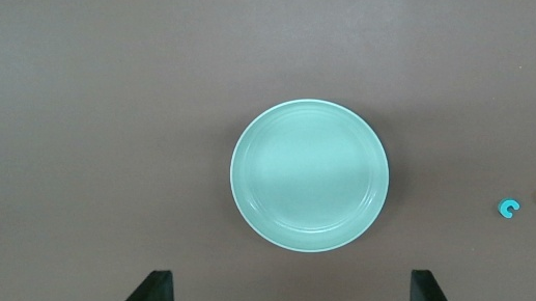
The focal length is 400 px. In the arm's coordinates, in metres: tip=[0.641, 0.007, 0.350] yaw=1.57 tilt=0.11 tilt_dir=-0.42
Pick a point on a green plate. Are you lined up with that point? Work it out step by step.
Green plate: pixel (310, 174)
Spot straight below the gripper: (322, 124)
Error right in the picture: about -0.017 m
Error up in the picture: about -0.066 m
Picture right, in the arm's axes = (cos(yaw), sin(yaw)) = (cos(1.57), sin(1.57)) = (0.001, 1.000)
Picture up, in the arm's axes = (-sin(yaw), cos(yaw)) = (-1.000, 0.001)
Move = error right * picture right + error up * picture up = -0.017 * (0.001, 1.000) + (-0.066) * (-1.000, 0.001) = (0.066, -0.017) m
Target = tip + move = (0.641, 0.007) + (0.066, -0.017) = (0.707, -0.010) m
Distance to move = sqrt(0.066^2 + (-0.017)^2) = 0.068 m
Lined up (within 0.02 m)? 0.068 >= 0.02, so no
